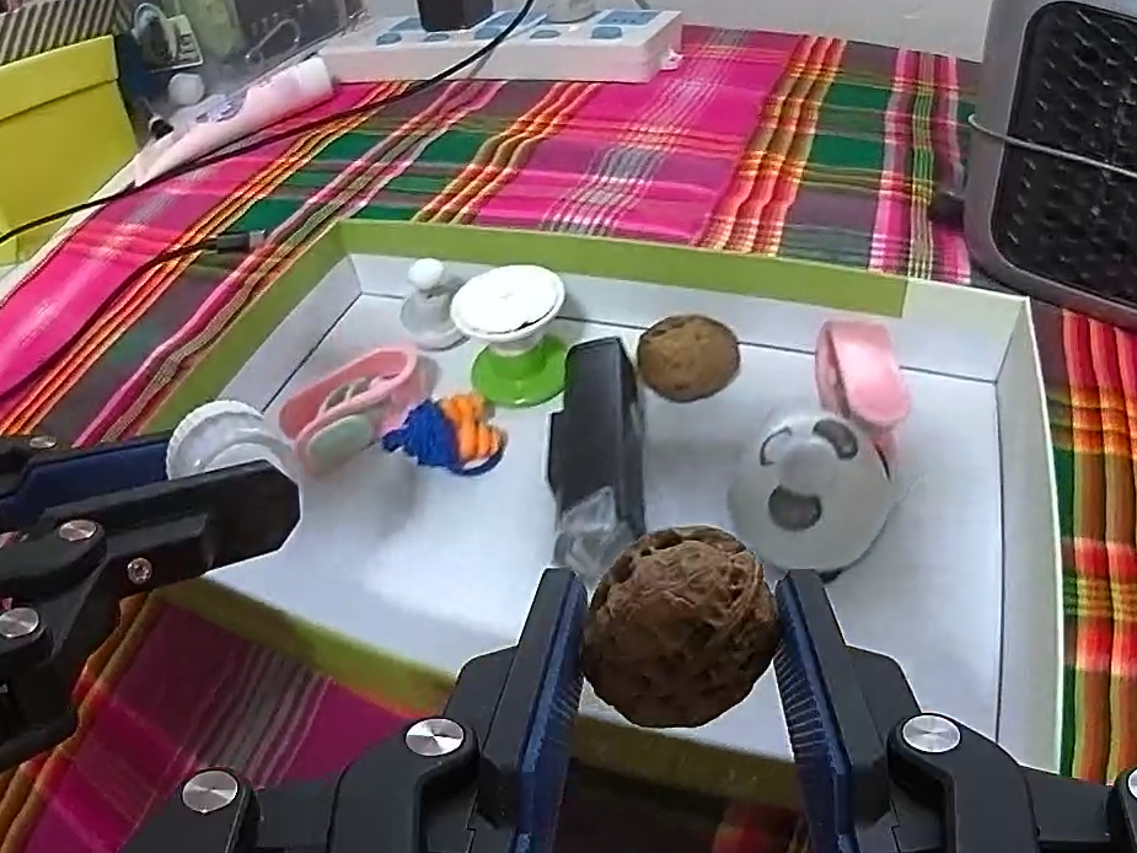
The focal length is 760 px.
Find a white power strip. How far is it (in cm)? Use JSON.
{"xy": [618, 46], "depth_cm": 40.3}
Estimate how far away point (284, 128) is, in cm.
41.7
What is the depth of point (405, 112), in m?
0.414
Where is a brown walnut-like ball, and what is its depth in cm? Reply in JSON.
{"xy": [680, 633], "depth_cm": 10.1}
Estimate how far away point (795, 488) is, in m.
0.180
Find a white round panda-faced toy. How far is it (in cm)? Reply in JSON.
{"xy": [810, 489], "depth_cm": 18.0}
